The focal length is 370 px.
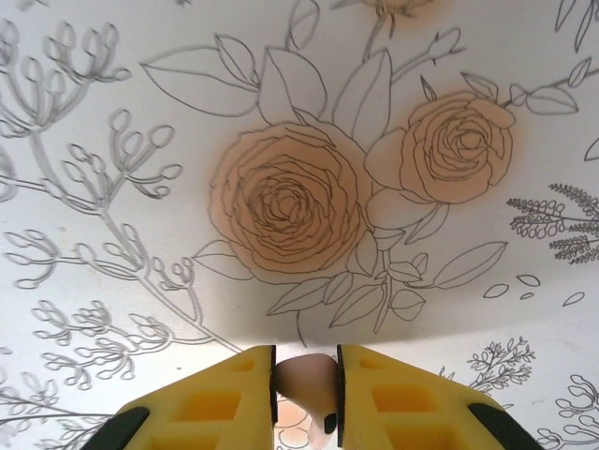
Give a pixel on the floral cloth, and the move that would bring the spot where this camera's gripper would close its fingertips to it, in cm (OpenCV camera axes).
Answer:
(113,141), offset (-4.5, -5.5, -0.8)

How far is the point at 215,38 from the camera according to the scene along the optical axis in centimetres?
7.8

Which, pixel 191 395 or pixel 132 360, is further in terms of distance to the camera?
pixel 132 360

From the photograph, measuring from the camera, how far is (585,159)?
8.6cm

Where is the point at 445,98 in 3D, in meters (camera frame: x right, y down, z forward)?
(0.032, -0.028, 0.082)

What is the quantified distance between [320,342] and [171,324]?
0.04 metres

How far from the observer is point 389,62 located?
0.08m

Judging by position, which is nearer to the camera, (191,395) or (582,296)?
(191,395)

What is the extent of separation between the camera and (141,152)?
8.6 cm

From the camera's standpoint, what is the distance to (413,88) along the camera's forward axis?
81mm

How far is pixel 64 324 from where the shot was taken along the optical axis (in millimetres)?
101

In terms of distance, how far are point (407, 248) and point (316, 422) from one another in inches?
1.96

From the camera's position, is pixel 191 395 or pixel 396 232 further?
pixel 396 232

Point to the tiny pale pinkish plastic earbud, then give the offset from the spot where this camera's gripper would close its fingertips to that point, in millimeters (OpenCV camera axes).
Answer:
[309, 386], offset (1, 4, -4)

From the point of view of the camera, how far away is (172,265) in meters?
0.10

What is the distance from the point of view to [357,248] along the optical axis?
0.306 ft

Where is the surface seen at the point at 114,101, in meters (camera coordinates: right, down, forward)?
(-0.042, -0.028, 0.082)

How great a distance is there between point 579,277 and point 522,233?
0.070ft

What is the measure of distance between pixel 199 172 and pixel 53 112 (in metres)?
0.04
